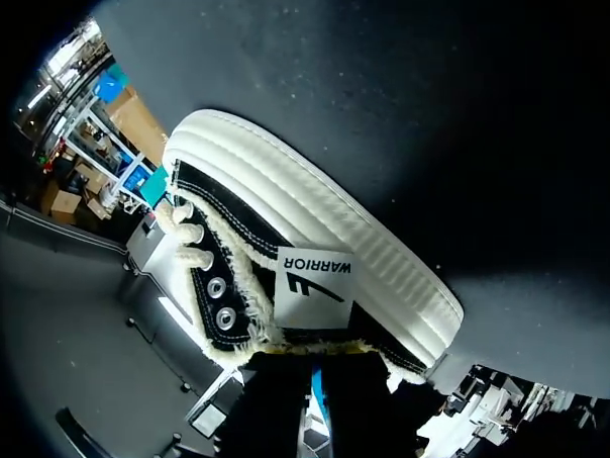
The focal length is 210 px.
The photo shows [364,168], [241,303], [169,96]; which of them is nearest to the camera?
[364,168]

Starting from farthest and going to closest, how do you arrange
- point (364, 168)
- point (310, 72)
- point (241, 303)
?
point (241, 303), point (364, 168), point (310, 72)

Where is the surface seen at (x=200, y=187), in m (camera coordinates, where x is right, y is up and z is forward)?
(-0.058, 0.024, 0.107)

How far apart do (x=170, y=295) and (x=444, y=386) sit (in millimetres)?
3278

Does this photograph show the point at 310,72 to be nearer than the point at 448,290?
Yes

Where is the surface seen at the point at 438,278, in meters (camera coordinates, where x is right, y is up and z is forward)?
(0.066, -0.023, 0.087)

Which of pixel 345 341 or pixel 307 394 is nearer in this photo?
pixel 307 394

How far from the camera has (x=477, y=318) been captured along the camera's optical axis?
0.083 m

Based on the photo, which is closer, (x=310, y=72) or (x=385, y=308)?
(x=310, y=72)

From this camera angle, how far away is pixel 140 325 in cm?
216.8

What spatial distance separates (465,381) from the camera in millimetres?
1873

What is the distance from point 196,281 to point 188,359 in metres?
3.011

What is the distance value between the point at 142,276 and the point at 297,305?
3.497 m

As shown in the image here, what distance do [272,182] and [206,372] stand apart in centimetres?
302.4

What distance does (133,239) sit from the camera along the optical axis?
8.520ft

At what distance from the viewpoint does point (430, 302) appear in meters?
0.086

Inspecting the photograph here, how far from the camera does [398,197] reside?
0.072m

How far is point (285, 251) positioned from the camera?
89mm

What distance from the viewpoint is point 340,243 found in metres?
0.088

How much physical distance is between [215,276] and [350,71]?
0.107 meters

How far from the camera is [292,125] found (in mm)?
84

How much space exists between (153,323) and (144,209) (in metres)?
1.697

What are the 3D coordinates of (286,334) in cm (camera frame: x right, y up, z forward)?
(-0.9, -4.8, 8.9)
